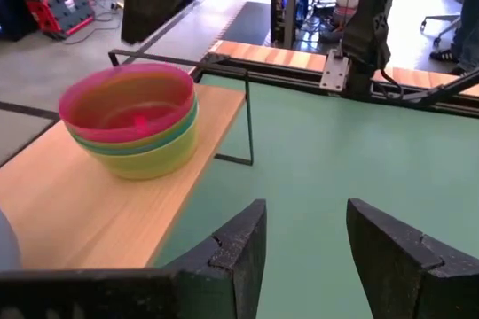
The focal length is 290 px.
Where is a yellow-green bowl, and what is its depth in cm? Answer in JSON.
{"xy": [147, 165], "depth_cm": 27.1}
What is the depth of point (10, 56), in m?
2.260
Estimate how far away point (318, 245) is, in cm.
40.5
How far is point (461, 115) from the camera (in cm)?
62.0
